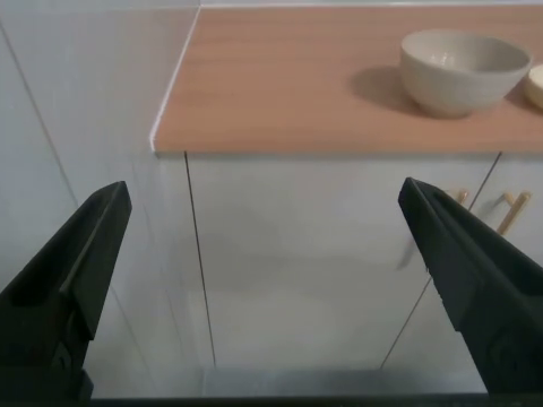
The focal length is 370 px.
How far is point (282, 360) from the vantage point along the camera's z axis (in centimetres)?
90.7

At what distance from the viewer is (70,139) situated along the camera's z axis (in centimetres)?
22.5

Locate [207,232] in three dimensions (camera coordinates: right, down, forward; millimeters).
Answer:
(-94, 42, 528)

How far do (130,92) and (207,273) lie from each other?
35.2 cm

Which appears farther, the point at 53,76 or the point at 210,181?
the point at 210,181

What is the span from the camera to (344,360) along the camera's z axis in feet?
3.014

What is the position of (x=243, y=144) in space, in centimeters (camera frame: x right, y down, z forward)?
(-3.2, -6.6, 40.7)

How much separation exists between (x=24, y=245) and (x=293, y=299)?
557 millimetres

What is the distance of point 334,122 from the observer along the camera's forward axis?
0.443 m

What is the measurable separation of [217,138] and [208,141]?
0.035 ft

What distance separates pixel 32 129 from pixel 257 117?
288mm

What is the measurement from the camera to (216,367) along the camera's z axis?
0.933 meters

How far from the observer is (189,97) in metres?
0.470

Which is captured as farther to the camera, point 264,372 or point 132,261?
point 264,372

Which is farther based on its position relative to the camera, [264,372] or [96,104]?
[264,372]

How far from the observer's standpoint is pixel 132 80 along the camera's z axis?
0.338 meters

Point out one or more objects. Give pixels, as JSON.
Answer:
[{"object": "beige bowl", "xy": [463, 69]}]

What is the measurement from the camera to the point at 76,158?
23.2 cm
